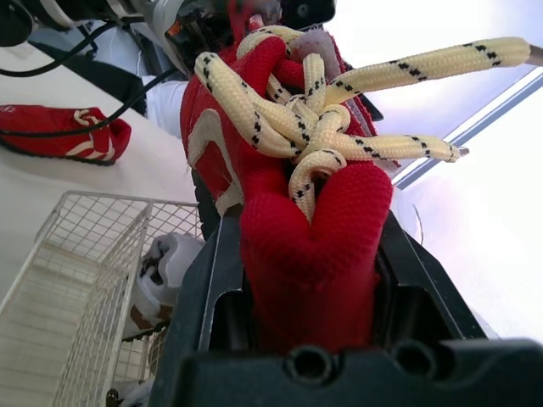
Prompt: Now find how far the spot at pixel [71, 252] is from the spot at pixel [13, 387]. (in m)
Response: 0.140 m

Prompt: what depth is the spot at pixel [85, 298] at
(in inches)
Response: 13.9 in

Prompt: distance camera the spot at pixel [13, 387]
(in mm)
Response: 270 mm

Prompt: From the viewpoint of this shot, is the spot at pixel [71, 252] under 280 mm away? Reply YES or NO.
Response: NO

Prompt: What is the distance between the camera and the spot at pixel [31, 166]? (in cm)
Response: 40.3 cm

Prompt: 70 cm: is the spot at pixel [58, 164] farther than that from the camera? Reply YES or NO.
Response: NO

